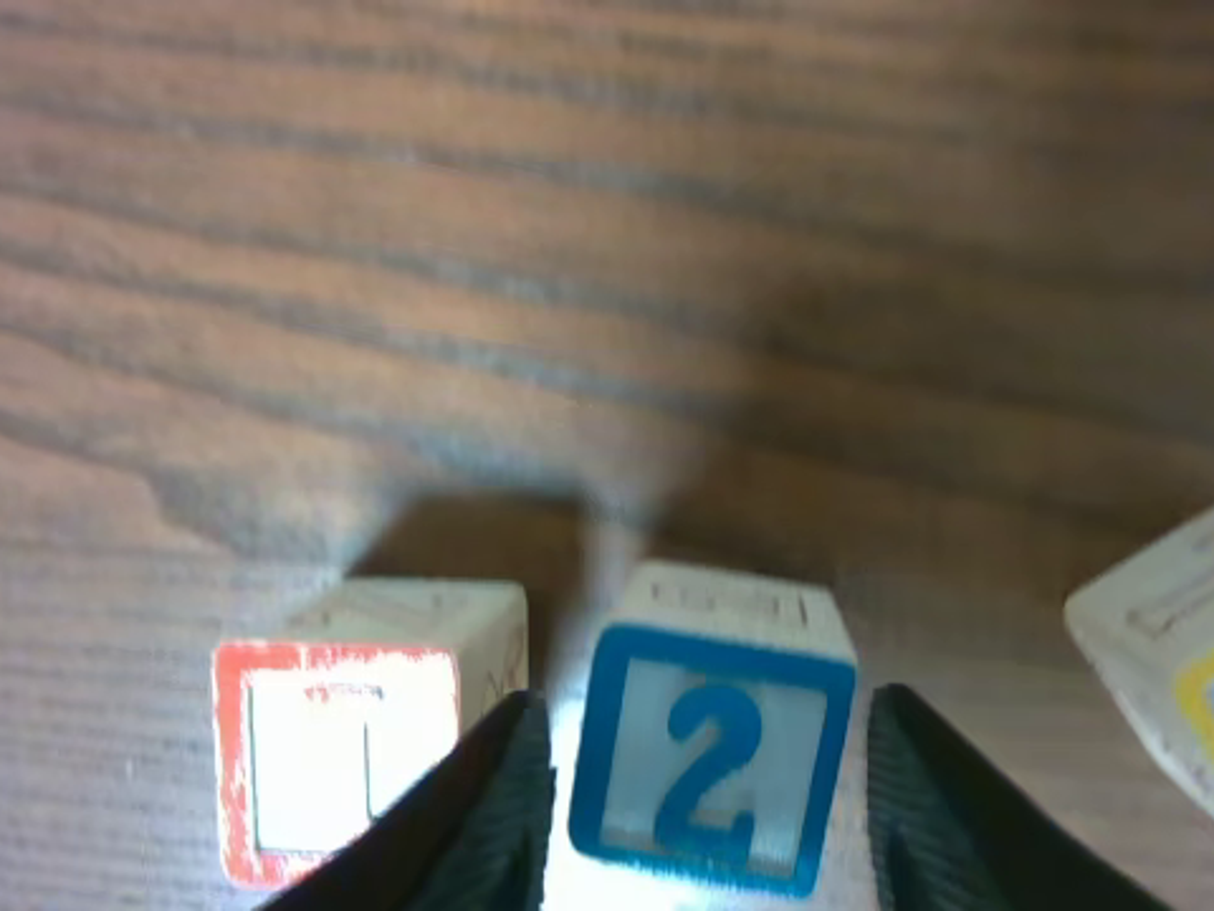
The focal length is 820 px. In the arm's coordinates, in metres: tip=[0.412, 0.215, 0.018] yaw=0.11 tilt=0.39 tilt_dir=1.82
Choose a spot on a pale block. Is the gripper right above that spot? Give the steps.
Pale block: pixel (347, 697)
Spot straight below the gripper: (696, 753)
Error right in the picture ~ -0.039 m
Error up in the picture ~ 0.007 m
Picture right, in the arm's axes = (cos(yaw), sin(yaw)) = (cos(0.11), sin(0.11)) = (0.994, 0.110)
Picture up, in the arm's axes = (-sin(yaw), cos(yaw)) = (-0.110, 0.994)
Move = error right * picture right + error up * picture up = -0.039 * (0.994, 0.110) + 0.007 * (-0.110, 0.994) = (-0.040, 0.003) m
New position = tip + move = (0.412, 0.215) + (-0.040, 0.003) = (0.372, 0.218) m
Distance to move = sqrt((-0.040)**2 + 0.003**2) = 0.040 m
Lined up (within 0.02 m)? 0.040 >= 0.02, so no
